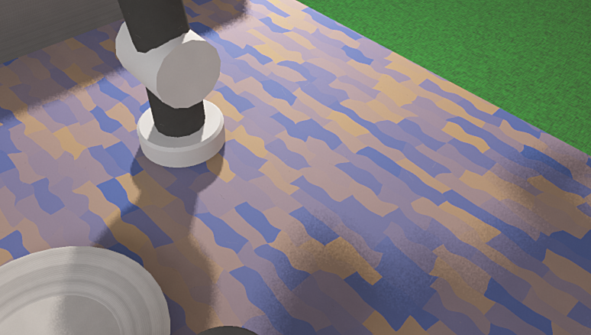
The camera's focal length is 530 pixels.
Measure the straight-line distance from point x=427, y=108 to point x=427, y=128. Give it in metres. Roughly is fine.
0.05 metres
Say which is more distant from the camera: point x=43, y=215 or point x=427, y=128.
point x=427, y=128
By how much does the camera's distance to point x=545, y=10 exceed its distance to point x=427, y=108 in metres? Roughly is fine.
1.71 metres
ok so point x=394, y=44 and point x=47, y=307, which one is further away from the camera in this shot
point x=394, y=44
Check whether the distance from the camera to point x=473, y=36 is below 1 metre. (Y/N)
N
